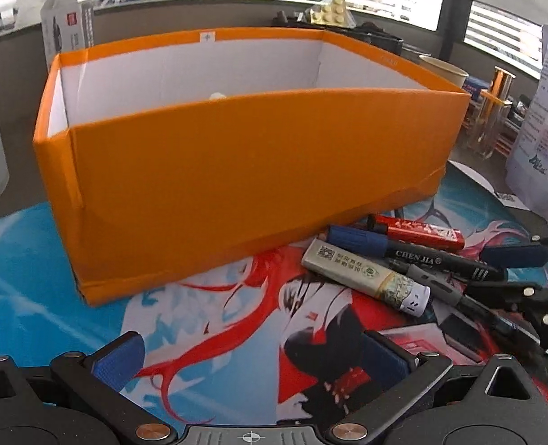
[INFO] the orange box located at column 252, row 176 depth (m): 0.161
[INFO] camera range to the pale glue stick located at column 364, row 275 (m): 0.192
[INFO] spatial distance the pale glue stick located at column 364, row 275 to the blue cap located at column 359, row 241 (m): 0.027
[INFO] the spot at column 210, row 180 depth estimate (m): 0.151
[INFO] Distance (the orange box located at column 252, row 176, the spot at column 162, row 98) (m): 0.197
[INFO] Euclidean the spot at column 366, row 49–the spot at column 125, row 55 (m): 0.232
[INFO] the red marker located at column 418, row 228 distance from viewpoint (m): 0.230
